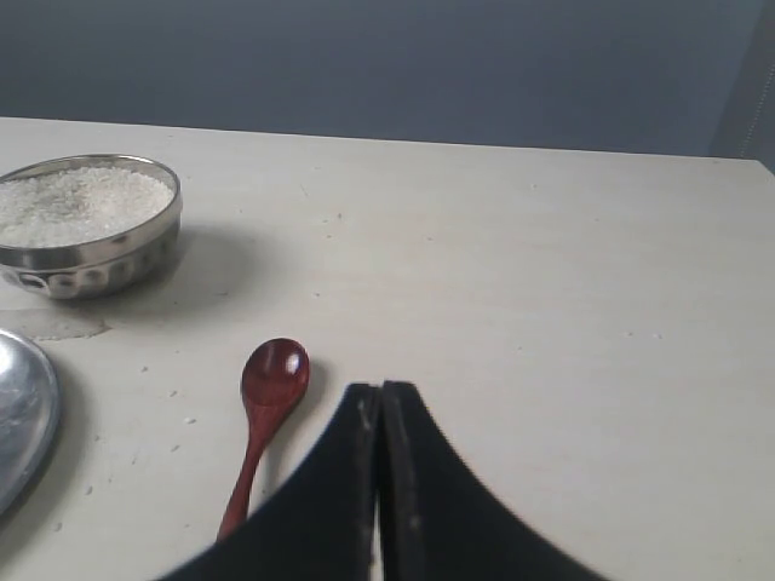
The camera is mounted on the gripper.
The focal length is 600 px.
Is a small rightward camera yaw a good way to centre the heaped white rice seen at [74, 206]?
=> no
If the frame were rotated by one half-turn, where would the spoon seen at [275, 375] sit relative to the heaped white rice seen at [74, 206], right or left?
=> left
